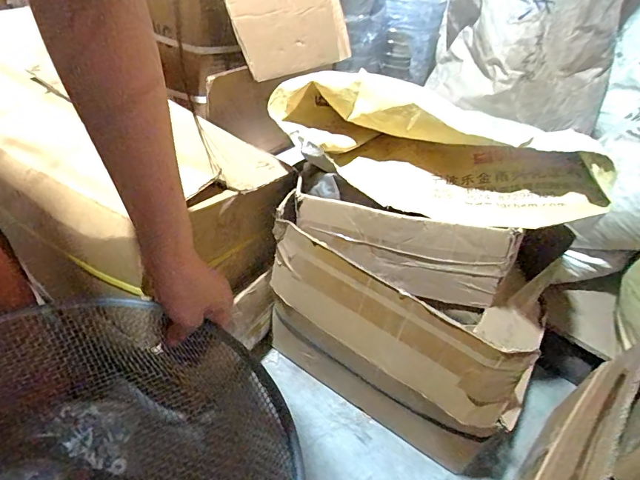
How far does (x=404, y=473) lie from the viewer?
63.9cm

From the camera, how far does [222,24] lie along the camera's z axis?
2.344 ft

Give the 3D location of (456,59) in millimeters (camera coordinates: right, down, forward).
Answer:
(283, -373, 863)

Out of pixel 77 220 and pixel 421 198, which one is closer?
pixel 77 220

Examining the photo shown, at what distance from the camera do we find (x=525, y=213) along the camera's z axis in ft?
1.742

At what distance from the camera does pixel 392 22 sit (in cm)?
117.8

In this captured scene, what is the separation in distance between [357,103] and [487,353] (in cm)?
37.4

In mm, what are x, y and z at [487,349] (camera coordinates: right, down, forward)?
(186, 122, 465)

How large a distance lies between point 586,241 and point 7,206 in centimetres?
90.1

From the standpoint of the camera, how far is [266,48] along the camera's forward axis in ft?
2.317

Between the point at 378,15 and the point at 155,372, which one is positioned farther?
the point at 378,15

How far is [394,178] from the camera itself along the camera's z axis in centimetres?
62.9

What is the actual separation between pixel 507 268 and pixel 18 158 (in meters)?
0.618

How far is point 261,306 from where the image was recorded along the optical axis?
2.218ft

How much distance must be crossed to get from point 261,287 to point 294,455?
333mm

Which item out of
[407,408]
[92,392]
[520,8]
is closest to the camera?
[92,392]

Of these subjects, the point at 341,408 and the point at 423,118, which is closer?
the point at 423,118

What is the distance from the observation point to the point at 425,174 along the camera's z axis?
0.599 m

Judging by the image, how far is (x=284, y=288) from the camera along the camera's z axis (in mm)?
641

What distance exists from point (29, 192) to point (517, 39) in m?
0.772

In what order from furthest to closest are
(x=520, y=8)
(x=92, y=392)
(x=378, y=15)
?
(x=378, y=15) > (x=520, y=8) > (x=92, y=392)

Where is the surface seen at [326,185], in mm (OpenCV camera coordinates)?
(8, -72, 552)

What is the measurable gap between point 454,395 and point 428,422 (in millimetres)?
111
